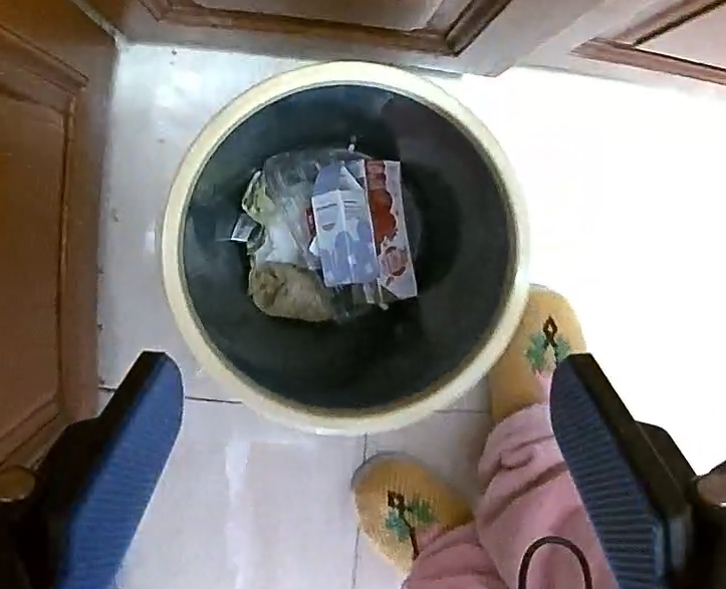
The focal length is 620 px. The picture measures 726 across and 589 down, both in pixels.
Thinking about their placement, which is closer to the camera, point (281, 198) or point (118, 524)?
point (118, 524)

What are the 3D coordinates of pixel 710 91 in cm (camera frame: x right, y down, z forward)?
(36.7, -20.0, 54.9)

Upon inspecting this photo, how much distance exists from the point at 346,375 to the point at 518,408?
0.696ft

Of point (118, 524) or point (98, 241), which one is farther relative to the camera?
point (98, 241)

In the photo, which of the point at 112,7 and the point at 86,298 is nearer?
the point at 112,7

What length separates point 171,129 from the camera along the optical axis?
0.564m

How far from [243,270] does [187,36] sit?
0.223 metres

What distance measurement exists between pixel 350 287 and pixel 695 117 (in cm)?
43.2

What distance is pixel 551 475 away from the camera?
0.527 metres

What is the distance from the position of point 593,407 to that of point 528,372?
20.38 inches

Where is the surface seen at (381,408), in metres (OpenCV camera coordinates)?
(0.012, 0.077, 0.409)

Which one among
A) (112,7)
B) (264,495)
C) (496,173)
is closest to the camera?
(496,173)

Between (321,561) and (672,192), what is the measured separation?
563 millimetres

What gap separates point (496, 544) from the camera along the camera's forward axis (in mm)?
525

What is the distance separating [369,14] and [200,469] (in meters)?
0.472

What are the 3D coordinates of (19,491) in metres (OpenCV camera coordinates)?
(-0.051, 0.031, 0.080)

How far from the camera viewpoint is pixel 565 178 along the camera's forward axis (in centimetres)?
60.3

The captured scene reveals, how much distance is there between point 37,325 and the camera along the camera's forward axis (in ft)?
1.427

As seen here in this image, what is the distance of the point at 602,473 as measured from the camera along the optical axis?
0.316 ft

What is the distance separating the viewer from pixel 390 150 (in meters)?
0.531

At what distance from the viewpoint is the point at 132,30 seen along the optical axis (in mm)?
512

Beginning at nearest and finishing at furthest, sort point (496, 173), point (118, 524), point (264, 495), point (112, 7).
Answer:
point (118, 524) < point (496, 173) < point (112, 7) < point (264, 495)

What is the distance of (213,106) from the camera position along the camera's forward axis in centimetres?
56.5
